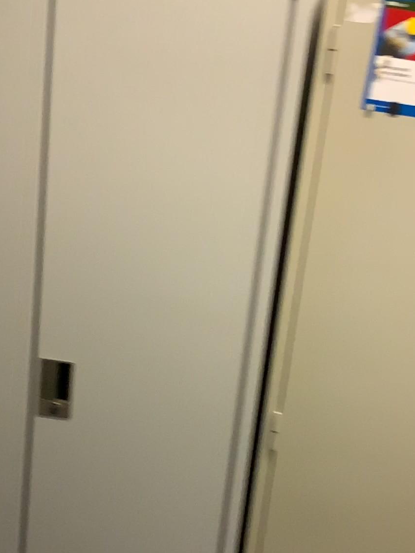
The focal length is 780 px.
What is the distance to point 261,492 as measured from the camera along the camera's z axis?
1723 millimetres

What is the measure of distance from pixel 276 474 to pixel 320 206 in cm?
60

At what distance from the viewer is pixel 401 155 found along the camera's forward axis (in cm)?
156

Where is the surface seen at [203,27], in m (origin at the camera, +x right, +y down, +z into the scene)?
(-0.01, -0.48, 1.54)

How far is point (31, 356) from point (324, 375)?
2.10 ft

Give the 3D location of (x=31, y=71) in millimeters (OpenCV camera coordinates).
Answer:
(-351, -407, 1592)

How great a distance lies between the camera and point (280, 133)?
5.09ft

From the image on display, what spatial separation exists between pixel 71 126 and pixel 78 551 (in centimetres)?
96

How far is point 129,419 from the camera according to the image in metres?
1.71

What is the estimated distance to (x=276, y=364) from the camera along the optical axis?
1674mm

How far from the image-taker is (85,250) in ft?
5.41

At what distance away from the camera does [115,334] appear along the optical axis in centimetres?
167

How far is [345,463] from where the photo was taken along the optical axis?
170 cm

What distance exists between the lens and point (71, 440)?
1.73 m

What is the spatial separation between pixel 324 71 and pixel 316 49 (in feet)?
0.14

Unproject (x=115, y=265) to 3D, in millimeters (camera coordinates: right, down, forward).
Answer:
(-193, -23, 1646)
